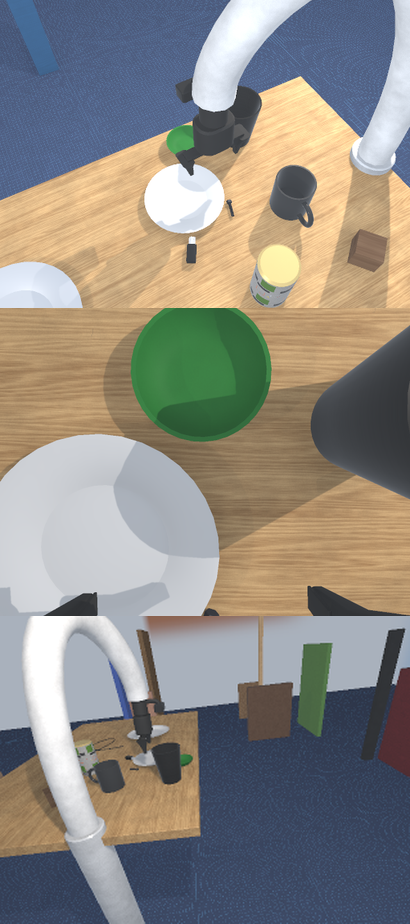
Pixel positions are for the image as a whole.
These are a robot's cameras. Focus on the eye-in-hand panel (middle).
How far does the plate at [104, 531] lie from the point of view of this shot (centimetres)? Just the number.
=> 20.0
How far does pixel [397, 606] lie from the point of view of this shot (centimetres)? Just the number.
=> 21.1
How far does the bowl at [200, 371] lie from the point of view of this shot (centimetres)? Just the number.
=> 19.3
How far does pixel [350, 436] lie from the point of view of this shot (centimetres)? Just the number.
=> 13.4
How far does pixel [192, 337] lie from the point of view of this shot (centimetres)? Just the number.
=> 19.1
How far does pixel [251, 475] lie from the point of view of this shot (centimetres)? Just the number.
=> 20.3
